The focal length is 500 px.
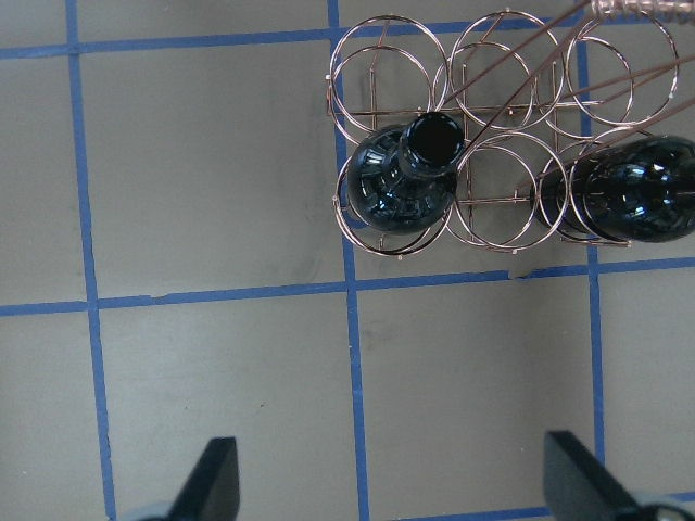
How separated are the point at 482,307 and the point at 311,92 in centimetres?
26.2

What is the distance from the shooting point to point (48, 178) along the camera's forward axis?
0.47 metres

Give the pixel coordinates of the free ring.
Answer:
[494, 198]

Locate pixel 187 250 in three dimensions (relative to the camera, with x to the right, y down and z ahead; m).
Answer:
(-0.157, -0.007, 0.473)

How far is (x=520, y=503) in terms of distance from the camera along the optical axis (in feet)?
1.62

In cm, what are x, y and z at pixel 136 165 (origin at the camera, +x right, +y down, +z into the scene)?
(-20.3, -8.6, 46.8)

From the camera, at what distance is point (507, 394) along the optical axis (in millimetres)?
489

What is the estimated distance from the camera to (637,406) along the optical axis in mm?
495

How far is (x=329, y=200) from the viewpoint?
0.48 metres

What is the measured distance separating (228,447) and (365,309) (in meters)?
0.35

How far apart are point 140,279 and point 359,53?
296 millimetres

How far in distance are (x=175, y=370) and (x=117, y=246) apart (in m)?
0.13

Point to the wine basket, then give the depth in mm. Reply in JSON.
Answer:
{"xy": [463, 110], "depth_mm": 442}

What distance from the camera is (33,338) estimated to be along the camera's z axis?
18.55 inches

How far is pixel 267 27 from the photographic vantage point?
46.7 cm

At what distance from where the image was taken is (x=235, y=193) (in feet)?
1.55
